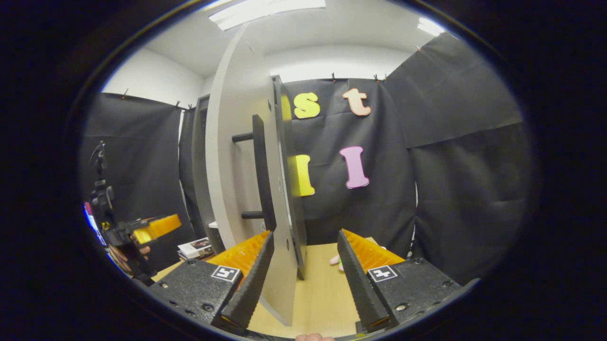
Input: Quick one: depth of the point at (316, 242)?
Output: 40.8 in.
Input: What's the camera's distance to the point at (390, 216)?
Output: 37.9 in.
Input: Estimate how far the point at (179, 129) lies from the point at (293, 82) in the physical scene.
Output: 46.2 in.
Input: How far does the camera sit from the point at (365, 181)?
Output: 37.8 in.
Input: What's the camera's distance to the point at (428, 133)?
Output: 27.0 in.
Input: distance camera the point at (293, 82)
Output: 43.1 in.
Input: Need depth of the point at (179, 129) from the camera.
Output: 39.6 in.
Input: distance from the point at (428, 133) to the point at (316, 242)?
Output: 45.6 in.
